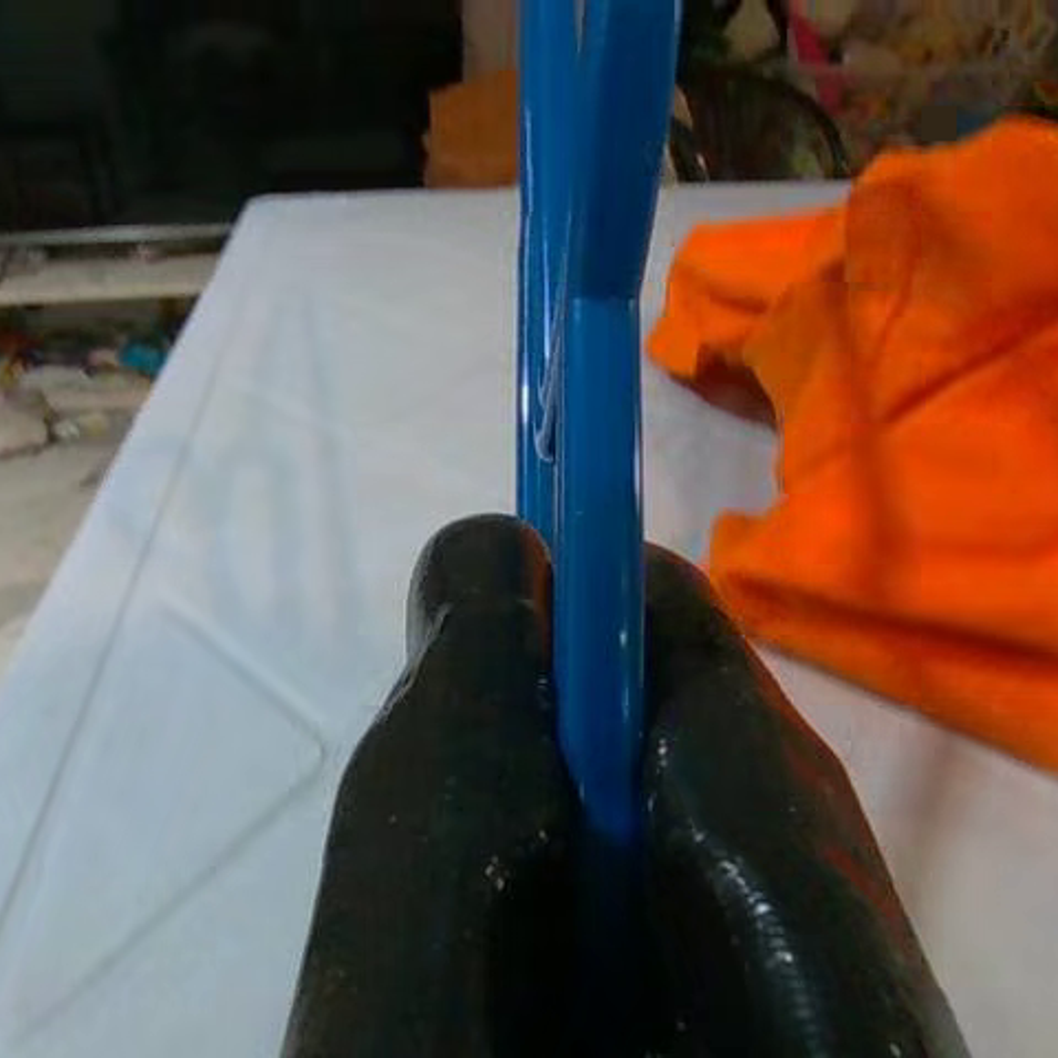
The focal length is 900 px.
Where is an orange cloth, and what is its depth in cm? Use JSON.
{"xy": [970, 340], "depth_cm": 24.0}
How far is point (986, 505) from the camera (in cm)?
22.3
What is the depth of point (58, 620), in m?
0.28
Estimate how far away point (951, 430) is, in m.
0.24
